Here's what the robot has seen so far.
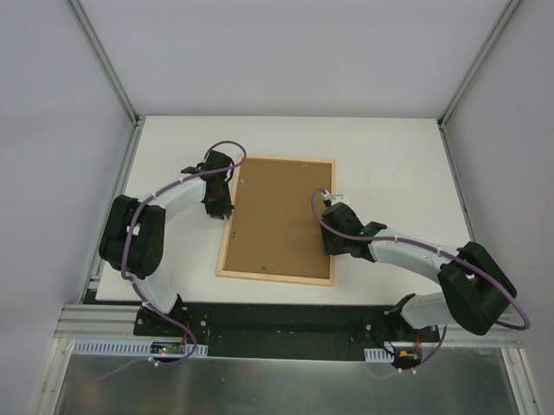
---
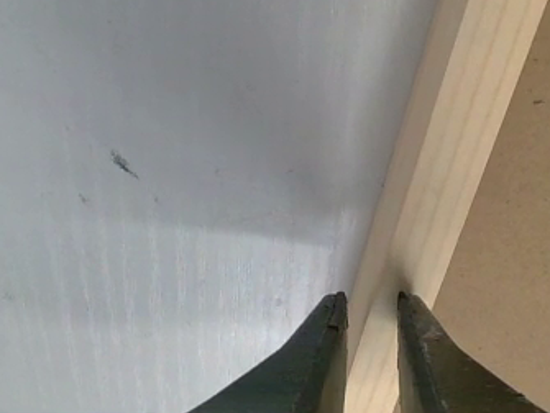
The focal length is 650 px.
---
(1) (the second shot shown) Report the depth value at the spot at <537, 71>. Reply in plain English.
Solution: The spot at <537, 71> sits 13.7 centimeters from the camera.
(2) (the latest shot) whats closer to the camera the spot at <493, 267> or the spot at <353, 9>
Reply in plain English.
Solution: Between the spot at <493, 267> and the spot at <353, 9>, the one that comes first in depth is the spot at <353, 9>.
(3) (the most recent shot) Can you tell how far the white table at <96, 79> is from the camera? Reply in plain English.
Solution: The white table at <96, 79> appears at a camera distance of 14.0 centimeters.
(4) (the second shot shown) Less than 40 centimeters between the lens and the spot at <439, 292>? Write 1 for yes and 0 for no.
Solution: 1
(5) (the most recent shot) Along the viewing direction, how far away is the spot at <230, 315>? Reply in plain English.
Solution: The spot at <230, 315> is at a depth of 17.1 centimeters.
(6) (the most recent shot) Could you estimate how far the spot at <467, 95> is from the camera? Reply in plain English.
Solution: The depth at the spot at <467, 95> is 13.6 centimeters.
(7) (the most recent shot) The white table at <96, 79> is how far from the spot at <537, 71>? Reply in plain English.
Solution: From the spot at <537, 71> to the white table at <96, 79> it is 9.6 centimeters.
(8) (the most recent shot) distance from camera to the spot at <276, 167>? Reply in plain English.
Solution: The distance between the lens and the spot at <276, 167> is 14.9 centimeters.
